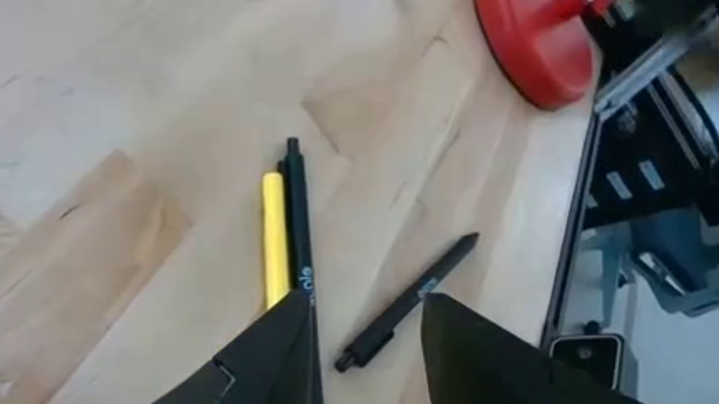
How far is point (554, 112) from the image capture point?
1.620 ft

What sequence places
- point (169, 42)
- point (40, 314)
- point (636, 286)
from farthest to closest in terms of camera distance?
point (636, 286), point (169, 42), point (40, 314)

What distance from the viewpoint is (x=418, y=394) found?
27.5cm

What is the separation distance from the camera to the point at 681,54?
1.900ft

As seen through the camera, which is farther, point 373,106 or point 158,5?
point 373,106

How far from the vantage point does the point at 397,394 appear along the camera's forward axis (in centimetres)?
26.5

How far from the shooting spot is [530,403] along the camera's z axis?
0.064m

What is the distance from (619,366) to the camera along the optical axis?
32.0 cm

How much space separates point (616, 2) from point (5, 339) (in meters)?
0.624

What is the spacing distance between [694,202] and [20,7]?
748 millimetres

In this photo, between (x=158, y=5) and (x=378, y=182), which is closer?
(x=158, y=5)

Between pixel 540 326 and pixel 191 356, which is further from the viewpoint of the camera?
pixel 540 326

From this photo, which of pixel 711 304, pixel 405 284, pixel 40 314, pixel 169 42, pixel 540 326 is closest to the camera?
pixel 40 314

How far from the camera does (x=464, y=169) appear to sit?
1.201 ft

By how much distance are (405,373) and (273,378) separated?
21.8 centimetres

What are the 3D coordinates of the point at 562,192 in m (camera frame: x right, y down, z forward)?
(0.166, -0.007, 0.459)

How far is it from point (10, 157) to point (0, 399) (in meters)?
0.079

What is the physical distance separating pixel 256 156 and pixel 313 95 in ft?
0.186

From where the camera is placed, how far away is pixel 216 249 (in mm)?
219

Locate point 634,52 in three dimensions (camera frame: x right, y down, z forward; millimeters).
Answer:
(291, -159, 601)

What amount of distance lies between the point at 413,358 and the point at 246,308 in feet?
0.336

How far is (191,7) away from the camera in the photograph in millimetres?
247

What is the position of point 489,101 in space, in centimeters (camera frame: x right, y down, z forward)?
(9.6, -7.6, 41.8)
